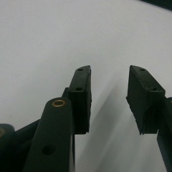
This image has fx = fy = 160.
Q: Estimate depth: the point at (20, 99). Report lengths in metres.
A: roughly 0.135 metres
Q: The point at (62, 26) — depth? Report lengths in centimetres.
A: roughly 16.6 centimetres
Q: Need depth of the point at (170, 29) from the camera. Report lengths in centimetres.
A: roughly 15.6 centimetres
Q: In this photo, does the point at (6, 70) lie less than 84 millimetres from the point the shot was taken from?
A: no
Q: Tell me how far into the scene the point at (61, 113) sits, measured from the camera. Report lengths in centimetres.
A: roughly 7.0 centimetres
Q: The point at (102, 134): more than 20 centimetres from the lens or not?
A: no
